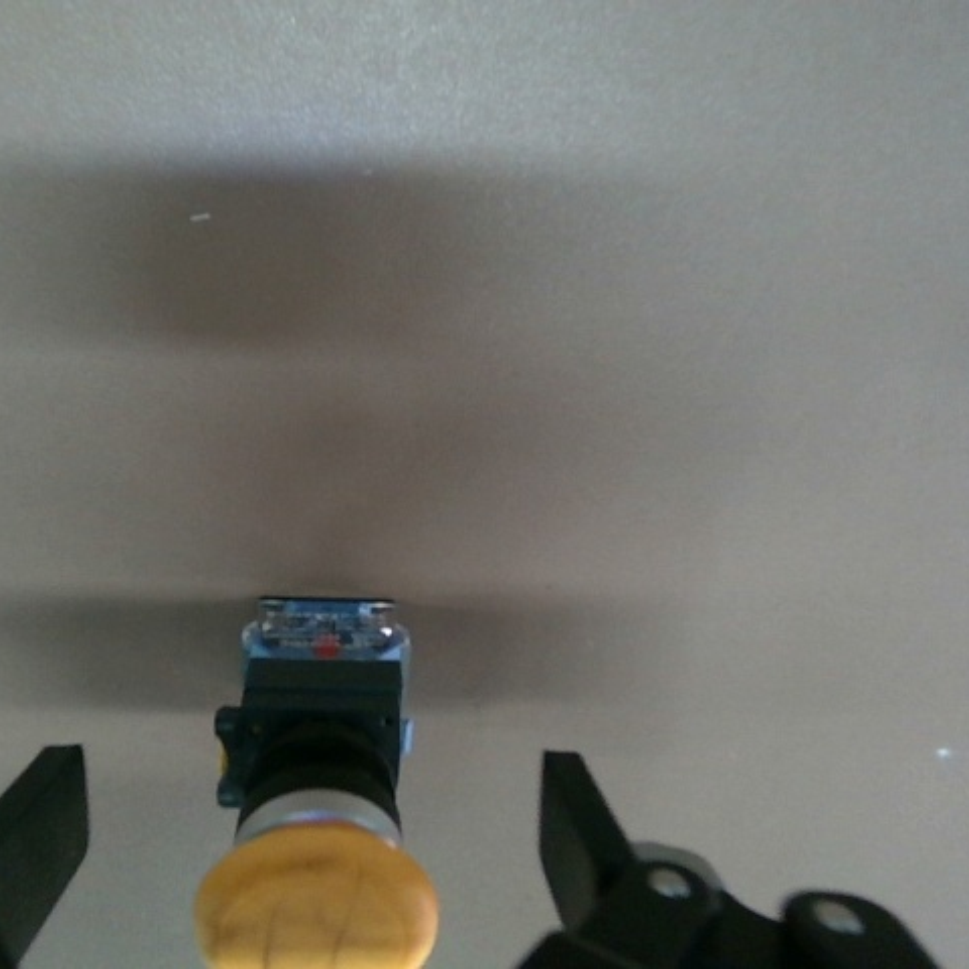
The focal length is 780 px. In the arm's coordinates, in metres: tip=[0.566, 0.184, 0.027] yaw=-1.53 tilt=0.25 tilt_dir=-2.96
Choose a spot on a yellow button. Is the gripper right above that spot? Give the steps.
Yellow button: at (313, 913)
Where the gripper would land: (322, 679)
Gap right in the picture ≈ 0.001 m
Gap up in the picture ≈ 0.014 m, ignoring height (the point only appears below the landing spot because of the viewpoint)
Picture right, in the arm's axes = (cos(yaw), sin(yaw)) = (cos(-1.53), sin(-1.53)) = (0.041, -0.999)
Picture up, in the arm's axes = (-sin(yaw), cos(yaw)) = (0.999, 0.041)
Move = gap right × picture right + gap up × picture up = 0.001 × (0.041, -0.999) + 0.014 × (0.999, 0.041) = (0.014, 0.000) m
Goal = tip + move = (0.566, 0.184) + (0.014, 0.000) = (0.580, 0.184) m
Distance to move = √(0.014² + 0.000²) = 0.014 m
Lined up (within 0.02 m)? 0.014 < 0.02, so yes
